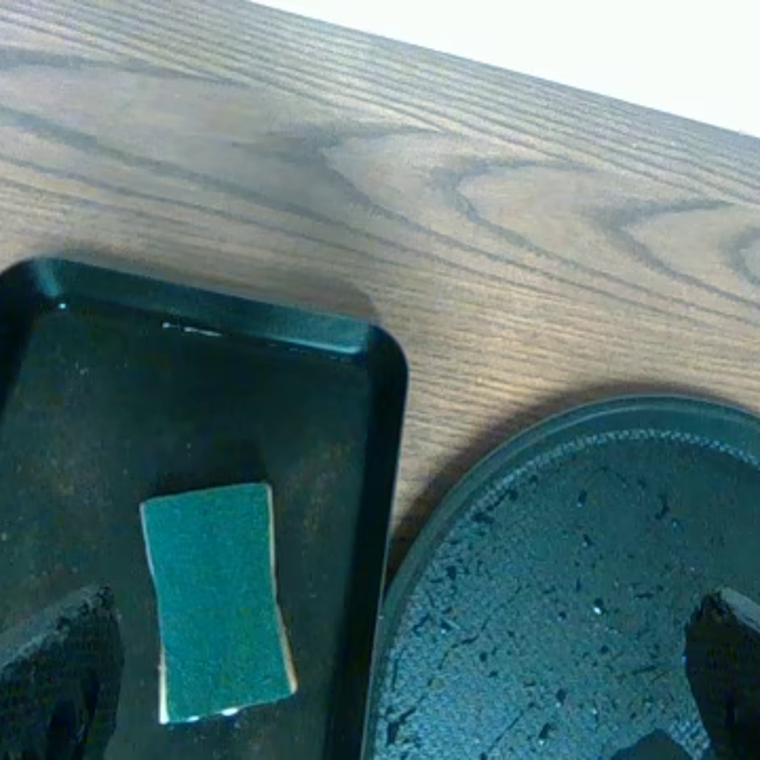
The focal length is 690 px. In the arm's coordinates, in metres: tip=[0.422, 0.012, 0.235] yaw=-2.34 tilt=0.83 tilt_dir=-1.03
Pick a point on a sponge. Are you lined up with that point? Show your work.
Sponge: pixel (216, 598)
Where the gripper would land, going straight down: (265, 622)
Offset right in the image ≈ -0.021 m
Offset up in the image ≈ 0.009 m
Image right, in the arm's axes = (cos(yaw), sin(yaw)) = (cos(-2.34), sin(-2.34)) = (-0.696, -0.718)
Image up, in the arm's axes = (-sin(yaw), cos(yaw)) = (0.718, -0.696)
Move = offset right × image right + offset up × image up = -0.021 × (-0.696, -0.718) + 0.009 × (0.718, -0.696) = (0.021, 0.009) m
New position = tip + move = (0.422, 0.012) + (0.021, 0.009) = (0.443, 0.021) m
Length of the move = √(0.021² + 0.009²) = 0.023 m
Lined up (within 0.02 m)? 0.023 ≥ 0.02, so no
